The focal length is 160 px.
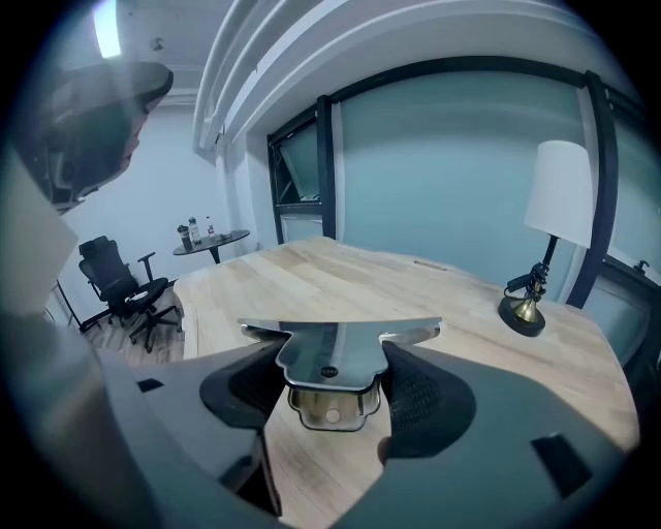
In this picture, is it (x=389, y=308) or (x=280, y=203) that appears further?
(x=280, y=203)

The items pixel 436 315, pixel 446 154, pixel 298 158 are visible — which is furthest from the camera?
pixel 298 158

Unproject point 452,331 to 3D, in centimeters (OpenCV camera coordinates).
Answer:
(23.1, 12.3, 24.1)

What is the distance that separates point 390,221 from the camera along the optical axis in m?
0.956

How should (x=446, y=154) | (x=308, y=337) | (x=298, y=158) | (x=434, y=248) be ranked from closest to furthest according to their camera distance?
(x=308, y=337)
(x=446, y=154)
(x=434, y=248)
(x=298, y=158)

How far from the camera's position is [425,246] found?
0.848 metres

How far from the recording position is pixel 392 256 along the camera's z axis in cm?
59.7

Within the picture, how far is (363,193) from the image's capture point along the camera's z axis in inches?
40.54

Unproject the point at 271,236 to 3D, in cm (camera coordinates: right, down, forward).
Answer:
(-78.0, -39.6, 189.3)

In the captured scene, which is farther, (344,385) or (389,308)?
(389,308)

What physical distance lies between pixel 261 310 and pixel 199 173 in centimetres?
266.8

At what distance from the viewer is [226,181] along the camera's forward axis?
1.773 meters

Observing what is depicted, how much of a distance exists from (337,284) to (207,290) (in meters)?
0.404

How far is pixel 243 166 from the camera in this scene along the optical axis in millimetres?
1510

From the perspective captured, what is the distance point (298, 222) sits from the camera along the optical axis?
1.664m

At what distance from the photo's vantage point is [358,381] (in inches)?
2.48

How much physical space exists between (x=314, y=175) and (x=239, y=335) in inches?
62.80

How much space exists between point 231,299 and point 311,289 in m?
0.218

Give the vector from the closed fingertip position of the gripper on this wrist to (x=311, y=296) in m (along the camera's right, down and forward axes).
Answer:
(-0.044, 0.019, 0.272)

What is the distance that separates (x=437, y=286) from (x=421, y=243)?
57.0cm

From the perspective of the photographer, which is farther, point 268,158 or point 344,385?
point 268,158

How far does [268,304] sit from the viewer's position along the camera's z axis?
1.153ft

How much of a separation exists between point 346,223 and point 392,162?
0.567 m

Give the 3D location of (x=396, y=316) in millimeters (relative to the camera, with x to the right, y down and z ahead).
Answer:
(130, 101, 296)

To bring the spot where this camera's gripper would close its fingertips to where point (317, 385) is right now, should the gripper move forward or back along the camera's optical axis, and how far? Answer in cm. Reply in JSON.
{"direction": "back", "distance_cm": 4.4}

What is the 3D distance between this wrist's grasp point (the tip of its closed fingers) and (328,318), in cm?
20.4

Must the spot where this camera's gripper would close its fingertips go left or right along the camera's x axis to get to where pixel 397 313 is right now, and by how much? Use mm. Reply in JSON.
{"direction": "right", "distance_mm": 143}
